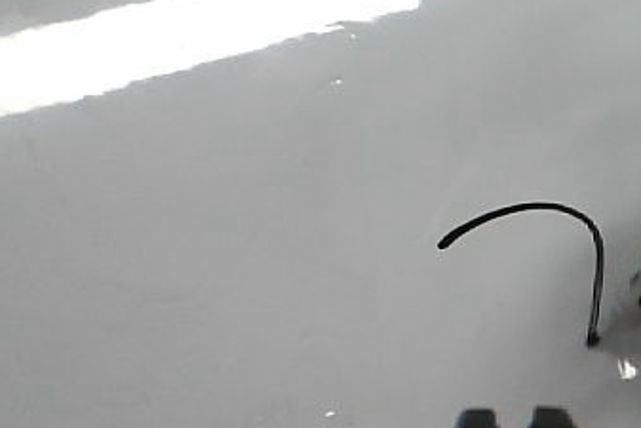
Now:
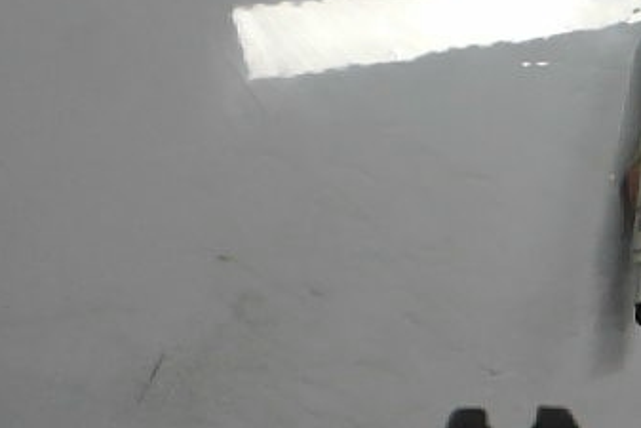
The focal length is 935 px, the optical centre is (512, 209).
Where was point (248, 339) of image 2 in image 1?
out of view
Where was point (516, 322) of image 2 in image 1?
out of view
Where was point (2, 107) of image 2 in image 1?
out of view
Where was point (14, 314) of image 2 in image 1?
out of view
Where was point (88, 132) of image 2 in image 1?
out of view
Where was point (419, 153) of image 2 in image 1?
[98, 287]
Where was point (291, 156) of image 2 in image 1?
out of view
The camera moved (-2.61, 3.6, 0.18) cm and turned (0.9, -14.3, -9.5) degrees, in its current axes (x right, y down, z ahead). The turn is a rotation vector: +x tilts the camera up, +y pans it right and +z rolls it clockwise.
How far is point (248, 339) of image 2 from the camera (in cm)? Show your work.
Match in image 1: out of view, so can't triangulate
Depth by eye ≈ 31.4 cm
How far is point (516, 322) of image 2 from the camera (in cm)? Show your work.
Match in image 1: out of view, so can't triangulate
Depth by eye ≈ 33.9 cm
